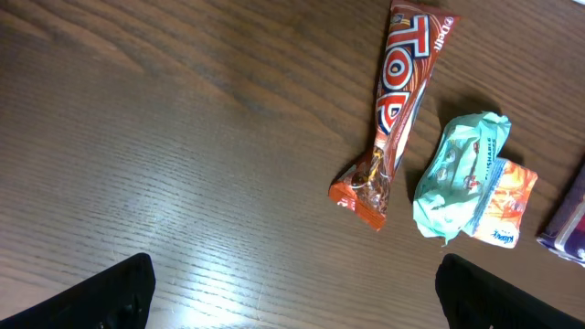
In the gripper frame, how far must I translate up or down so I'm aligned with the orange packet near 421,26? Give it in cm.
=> up by 7 cm
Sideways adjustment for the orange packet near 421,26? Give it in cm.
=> right by 9 cm
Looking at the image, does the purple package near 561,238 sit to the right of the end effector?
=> yes
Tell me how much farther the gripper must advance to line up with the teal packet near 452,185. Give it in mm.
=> approximately 142 mm
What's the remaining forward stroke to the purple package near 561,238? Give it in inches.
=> approximately 6 in
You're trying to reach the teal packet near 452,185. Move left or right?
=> right
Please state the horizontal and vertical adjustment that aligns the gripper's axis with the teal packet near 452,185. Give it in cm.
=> right by 13 cm, down by 5 cm
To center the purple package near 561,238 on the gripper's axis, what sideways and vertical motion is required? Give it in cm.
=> right by 27 cm, down by 12 cm
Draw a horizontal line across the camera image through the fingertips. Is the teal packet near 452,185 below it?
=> no
